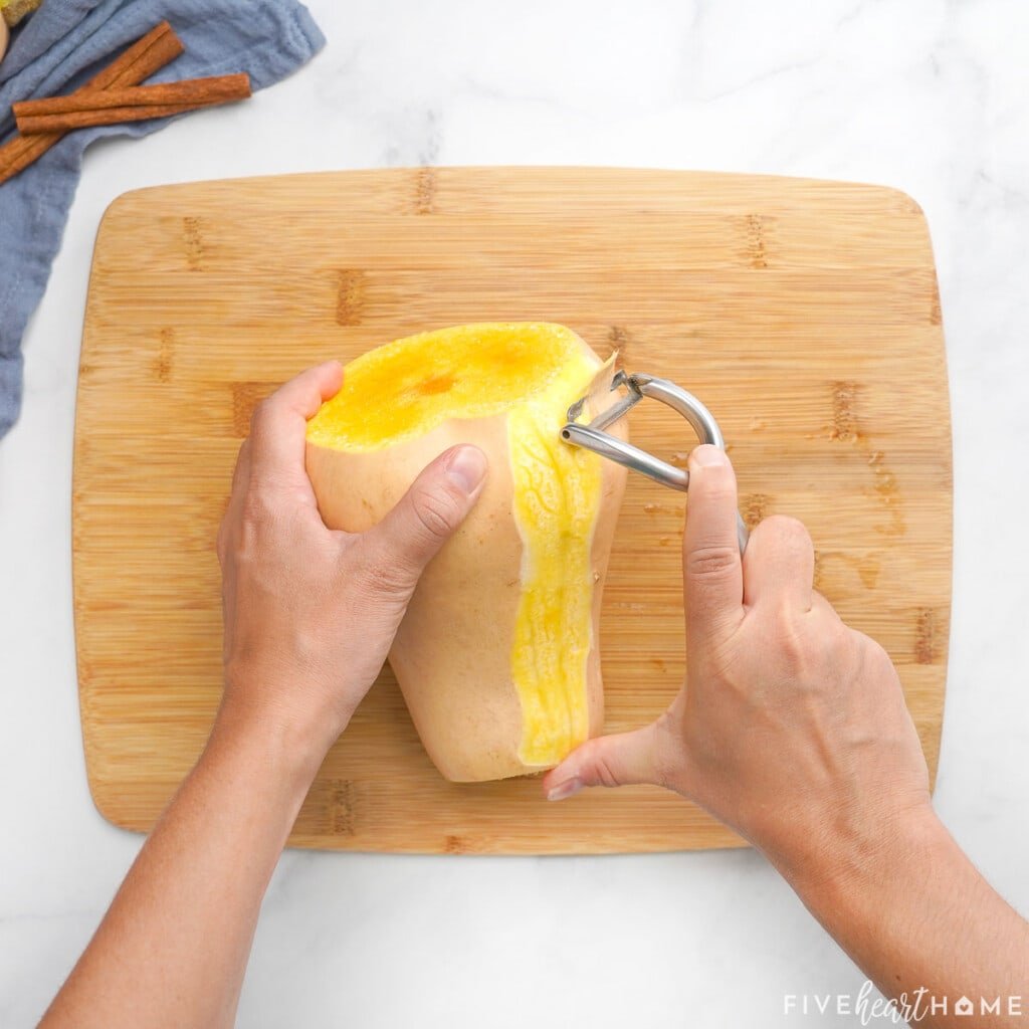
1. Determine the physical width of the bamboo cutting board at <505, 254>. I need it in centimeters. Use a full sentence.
In reality, the bamboo cutting board at <505, 254> is 29.0 centimeters wide.
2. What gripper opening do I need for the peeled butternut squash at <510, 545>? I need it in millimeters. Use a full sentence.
The estimated width of the peeled butternut squash at <510, 545> is 109 millimeters.
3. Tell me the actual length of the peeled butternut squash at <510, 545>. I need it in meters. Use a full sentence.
At full length, the peeled butternut squash at <510, 545> measures close to 0.172 meters.
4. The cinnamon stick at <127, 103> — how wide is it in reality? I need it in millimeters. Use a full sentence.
The estimated width of the cinnamon stick at <127, 103> is 14 millimeters.
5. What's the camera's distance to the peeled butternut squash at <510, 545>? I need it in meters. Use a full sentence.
The range from the camera to the peeled butternut squash at <510, 545> is 0.593 meters.
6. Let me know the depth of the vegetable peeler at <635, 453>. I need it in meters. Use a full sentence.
The camera sees the vegetable peeler at <635, 453> at a depth of 0.570 meters.
